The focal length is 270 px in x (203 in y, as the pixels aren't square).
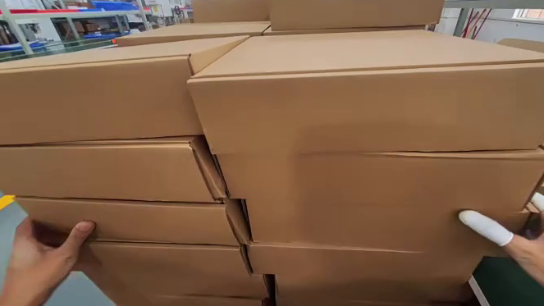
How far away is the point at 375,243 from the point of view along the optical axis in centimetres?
37.2

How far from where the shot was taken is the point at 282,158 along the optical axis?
0.282 m

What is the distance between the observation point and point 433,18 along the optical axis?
16.26 inches

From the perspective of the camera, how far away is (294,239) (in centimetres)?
39.3

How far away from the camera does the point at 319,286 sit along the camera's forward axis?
477 mm

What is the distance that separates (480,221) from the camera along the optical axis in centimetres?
28.7

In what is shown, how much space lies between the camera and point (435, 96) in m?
0.199

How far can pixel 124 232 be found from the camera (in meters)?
0.415

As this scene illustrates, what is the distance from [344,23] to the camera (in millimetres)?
429
